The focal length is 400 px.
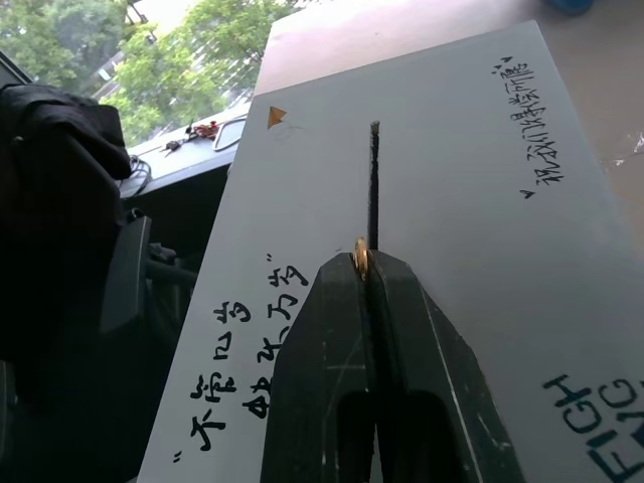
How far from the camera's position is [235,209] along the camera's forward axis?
0.461 feet

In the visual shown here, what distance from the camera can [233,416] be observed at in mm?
96

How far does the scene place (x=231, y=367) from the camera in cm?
10.4

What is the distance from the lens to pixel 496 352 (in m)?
0.087

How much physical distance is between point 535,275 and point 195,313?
0.301 feet

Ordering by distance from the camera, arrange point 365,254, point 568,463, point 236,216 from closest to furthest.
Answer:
point 568,463, point 365,254, point 236,216

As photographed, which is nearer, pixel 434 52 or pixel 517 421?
pixel 517 421

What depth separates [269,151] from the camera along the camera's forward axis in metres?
0.155

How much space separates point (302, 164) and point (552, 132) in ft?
0.264

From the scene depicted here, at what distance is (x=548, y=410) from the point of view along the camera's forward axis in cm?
7.9

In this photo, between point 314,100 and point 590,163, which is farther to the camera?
point 314,100

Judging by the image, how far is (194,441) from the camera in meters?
0.096

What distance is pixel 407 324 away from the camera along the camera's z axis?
0.068 m

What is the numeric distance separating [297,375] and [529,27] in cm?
15.4

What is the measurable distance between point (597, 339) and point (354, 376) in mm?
58

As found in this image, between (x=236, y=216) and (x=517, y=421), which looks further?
(x=236, y=216)

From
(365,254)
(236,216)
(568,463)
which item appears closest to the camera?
(568,463)

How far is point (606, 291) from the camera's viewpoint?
8.8cm

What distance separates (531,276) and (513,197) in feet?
0.083

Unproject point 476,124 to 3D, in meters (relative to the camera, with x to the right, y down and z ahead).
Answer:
(0.051, -0.039, 0.129)

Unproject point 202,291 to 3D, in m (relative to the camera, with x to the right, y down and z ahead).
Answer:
(-0.036, 0.014, 0.122)

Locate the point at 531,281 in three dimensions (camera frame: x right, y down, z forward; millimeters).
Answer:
(50, 9, 95)
